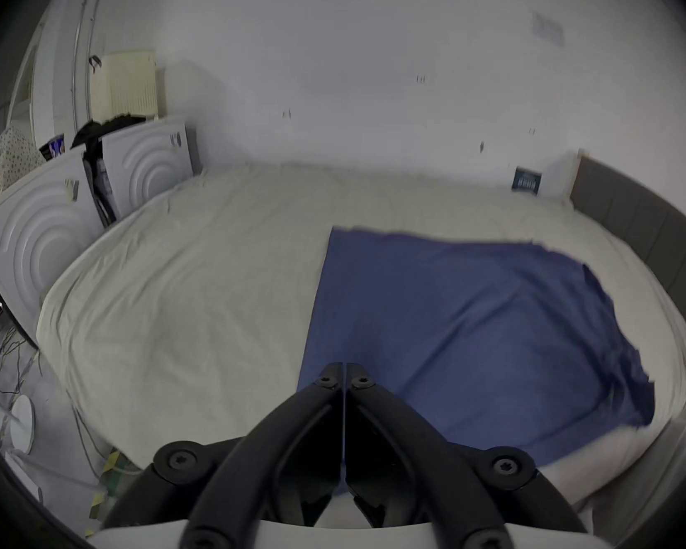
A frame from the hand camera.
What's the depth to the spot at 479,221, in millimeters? 582 mm.
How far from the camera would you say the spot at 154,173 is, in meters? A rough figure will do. 0.84 m.
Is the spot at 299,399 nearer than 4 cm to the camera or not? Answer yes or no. No.
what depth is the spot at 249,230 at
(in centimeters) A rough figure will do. 51 cm.
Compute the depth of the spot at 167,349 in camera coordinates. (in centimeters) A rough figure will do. 27 cm.
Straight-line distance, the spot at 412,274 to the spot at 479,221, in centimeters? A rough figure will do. 35 cm.
